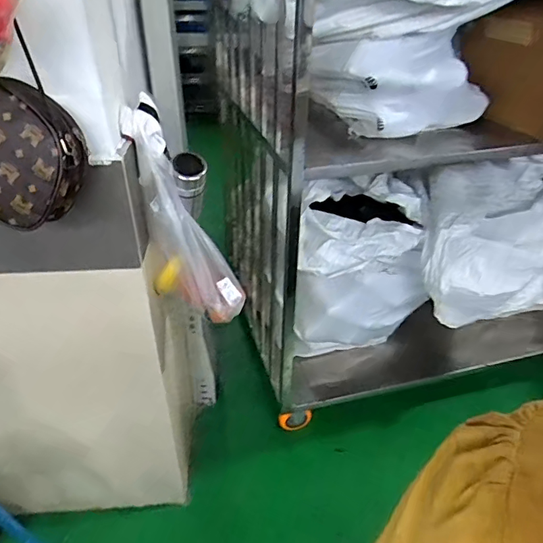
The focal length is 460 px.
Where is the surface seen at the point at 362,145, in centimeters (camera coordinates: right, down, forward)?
(20.9, -28.9, 105.1)

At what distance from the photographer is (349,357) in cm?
146.6

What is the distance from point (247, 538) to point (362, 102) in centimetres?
110.3

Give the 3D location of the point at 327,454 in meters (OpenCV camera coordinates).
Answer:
(0.161, 0.529, 1.338)

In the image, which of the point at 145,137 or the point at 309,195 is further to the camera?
the point at 309,195

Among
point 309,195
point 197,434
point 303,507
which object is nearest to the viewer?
point 309,195

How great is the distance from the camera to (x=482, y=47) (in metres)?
0.915

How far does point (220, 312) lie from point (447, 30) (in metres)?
0.658

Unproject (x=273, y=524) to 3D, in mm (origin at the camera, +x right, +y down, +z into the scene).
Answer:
(5, 671, 1225)

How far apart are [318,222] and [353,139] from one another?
21.7cm

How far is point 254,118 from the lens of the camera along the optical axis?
112.7cm

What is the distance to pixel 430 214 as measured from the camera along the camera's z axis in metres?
1.179

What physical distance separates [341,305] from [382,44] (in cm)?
58.9

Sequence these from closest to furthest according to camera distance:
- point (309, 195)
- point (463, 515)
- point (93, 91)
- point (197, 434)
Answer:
point (463, 515) < point (93, 91) < point (309, 195) < point (197, 434)

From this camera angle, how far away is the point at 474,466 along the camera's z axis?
0.208m

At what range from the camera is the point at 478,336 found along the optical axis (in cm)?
152.8

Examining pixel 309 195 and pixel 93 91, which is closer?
pixel 93 91

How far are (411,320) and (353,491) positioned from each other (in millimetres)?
530

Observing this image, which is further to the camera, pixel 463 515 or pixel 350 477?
pixel 350 477

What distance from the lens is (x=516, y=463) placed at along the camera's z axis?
0.643 ft

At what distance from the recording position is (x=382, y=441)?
4.320ft

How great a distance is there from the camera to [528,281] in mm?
1126

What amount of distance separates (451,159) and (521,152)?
18.3cm
